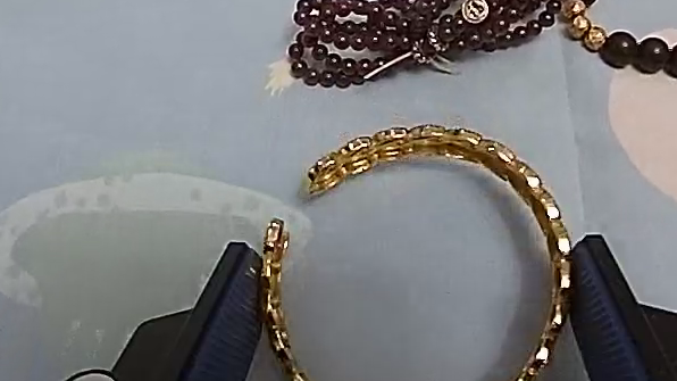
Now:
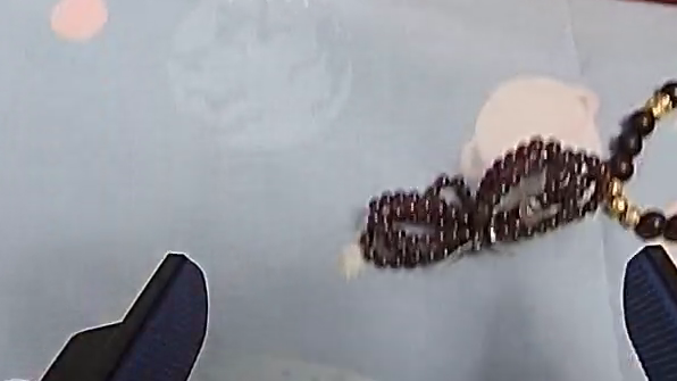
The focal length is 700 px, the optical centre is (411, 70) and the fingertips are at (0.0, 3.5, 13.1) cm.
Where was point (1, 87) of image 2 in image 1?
out of view
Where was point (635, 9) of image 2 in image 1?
out of view
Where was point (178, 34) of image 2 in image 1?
out of view
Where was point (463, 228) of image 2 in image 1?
[402, 38]
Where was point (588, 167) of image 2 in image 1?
out of view
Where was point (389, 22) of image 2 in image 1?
out of view
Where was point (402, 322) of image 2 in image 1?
[330, 140]
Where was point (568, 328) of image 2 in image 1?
[522, 155]
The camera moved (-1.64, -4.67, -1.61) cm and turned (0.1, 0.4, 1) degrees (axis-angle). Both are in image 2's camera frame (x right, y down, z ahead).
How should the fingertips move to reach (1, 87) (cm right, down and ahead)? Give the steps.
Match in image 1: out of view, so can't triangulate
Depth ≈ 18.9 cm
Right of the camera ≈ -12.6 cm
Down from the camera ≈ 0.5 cm
Offset = (right, down, depth) - fingertips = (-12.6, 0.5, 18.9) - (0.0, 3.5, 13.1) = (-12.6, -3.0, 5.8) cm
Would closing now pinch that exact spot? no
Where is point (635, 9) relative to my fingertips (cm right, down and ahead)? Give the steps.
Match in image 1: out of view, so can't triangulate
Depth ≈ 21.8 cm
Right of the camera ≈ 7.3 cm
Down from the camera ≈ -2.0 cm
Offset = (right, down, depth) - fingertips = (7.3, -2.0, 21.8) - (0.0, 3.5, 13.1) = (7.3, -5.5, 8.7) cm
Would closing now pinch that exact spot? no
